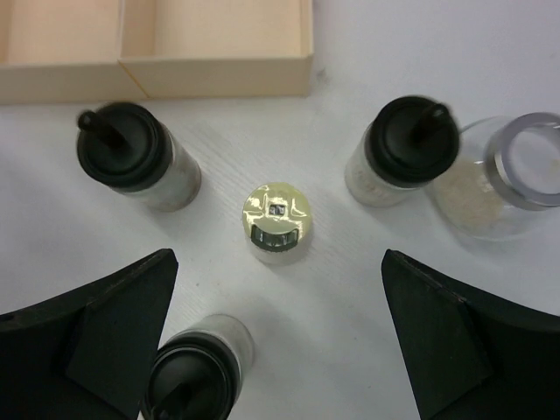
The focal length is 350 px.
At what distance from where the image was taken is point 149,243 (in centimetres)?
33.5

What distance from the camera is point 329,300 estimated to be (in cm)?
32.2

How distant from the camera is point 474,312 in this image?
0.254 ft

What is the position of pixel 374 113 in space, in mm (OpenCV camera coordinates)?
(100, -98, 353)

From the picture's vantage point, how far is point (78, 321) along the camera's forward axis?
0.080 meters

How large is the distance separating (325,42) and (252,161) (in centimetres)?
15.3

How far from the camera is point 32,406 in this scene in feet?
0.225

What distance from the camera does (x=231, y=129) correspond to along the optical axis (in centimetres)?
35.3

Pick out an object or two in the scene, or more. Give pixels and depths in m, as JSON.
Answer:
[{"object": "tray", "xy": [218, 79], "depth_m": 0.323}, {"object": "jars", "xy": [180, 188], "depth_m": 0.299}, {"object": "desk", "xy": [332, 290], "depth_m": 0.324}]

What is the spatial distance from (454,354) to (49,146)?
0.401 meters

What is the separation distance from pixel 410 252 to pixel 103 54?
0.378m

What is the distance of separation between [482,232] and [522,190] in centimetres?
9.0

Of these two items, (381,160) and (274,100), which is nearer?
(381,160)

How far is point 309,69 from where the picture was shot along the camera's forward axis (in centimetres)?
30.7

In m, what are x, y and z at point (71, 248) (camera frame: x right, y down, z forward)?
(-0.202, 0.040, 0.335)

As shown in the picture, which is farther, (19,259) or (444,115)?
(19,259)

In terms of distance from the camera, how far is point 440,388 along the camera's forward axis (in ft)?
0.307

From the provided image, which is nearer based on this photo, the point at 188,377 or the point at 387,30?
the point at 188,377
